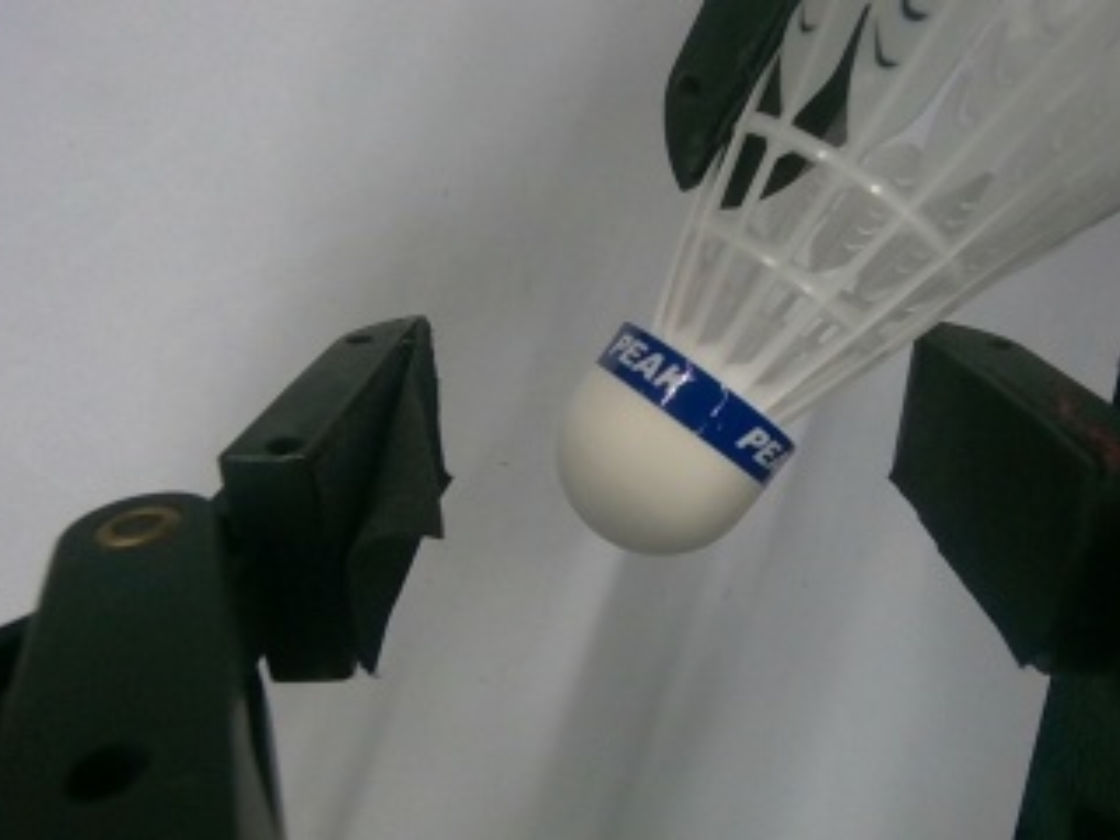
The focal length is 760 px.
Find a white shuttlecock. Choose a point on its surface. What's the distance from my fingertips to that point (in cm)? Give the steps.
Where the fingertips would meet: at (667, 387), depth ≈ 10.8 cm
White shuttlecock: at (1034, 106), depth ≈ 7.2 cm
Ahead = object depth − fingertip depth = 7.2 − 10.8 = -3.6 cm
Right of the fingertips ≈ 3.3 cm
Down from the fingertips ≈ -2.5 cm
Straight-line distance = √(ahead² + right² + down²) = √((-3.6)² + 3.3² + (-2.5)²) = 5.5 cm
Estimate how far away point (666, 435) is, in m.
0.083
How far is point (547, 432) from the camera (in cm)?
16.6
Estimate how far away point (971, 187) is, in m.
0.076
